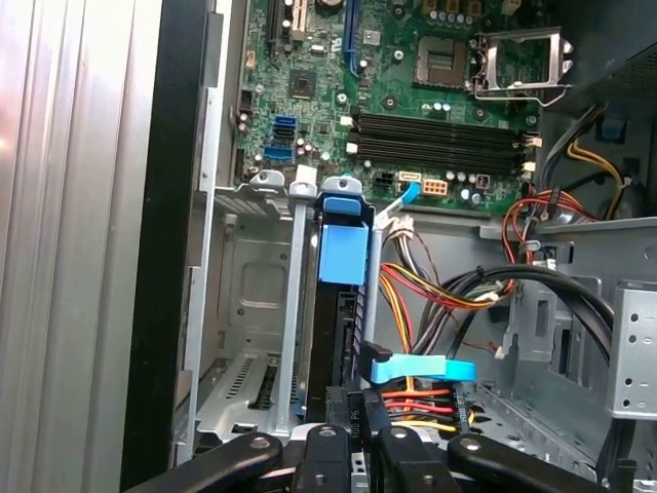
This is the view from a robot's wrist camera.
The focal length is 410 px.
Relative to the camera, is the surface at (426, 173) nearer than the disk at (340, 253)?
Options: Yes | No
No
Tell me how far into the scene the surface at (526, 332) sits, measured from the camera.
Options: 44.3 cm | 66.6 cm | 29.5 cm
29.5 cm
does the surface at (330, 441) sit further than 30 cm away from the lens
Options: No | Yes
No
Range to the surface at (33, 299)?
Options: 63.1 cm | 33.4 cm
33.4 cm
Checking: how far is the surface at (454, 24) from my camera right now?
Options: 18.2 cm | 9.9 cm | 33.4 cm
33.4 cm
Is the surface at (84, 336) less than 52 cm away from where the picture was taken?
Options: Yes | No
Yes
